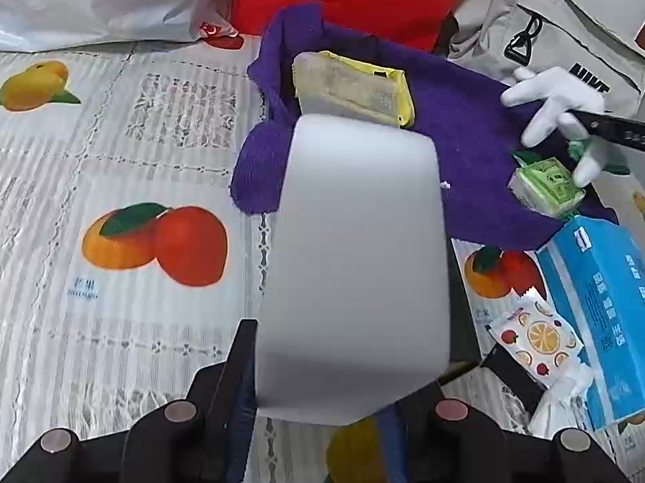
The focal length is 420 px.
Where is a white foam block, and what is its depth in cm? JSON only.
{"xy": [352, 332], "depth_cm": 5.9}
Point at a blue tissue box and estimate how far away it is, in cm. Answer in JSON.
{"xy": [593, 268], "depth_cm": 25.2}
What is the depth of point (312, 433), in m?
0.185
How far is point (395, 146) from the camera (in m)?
0.078
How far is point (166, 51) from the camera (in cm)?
33.5
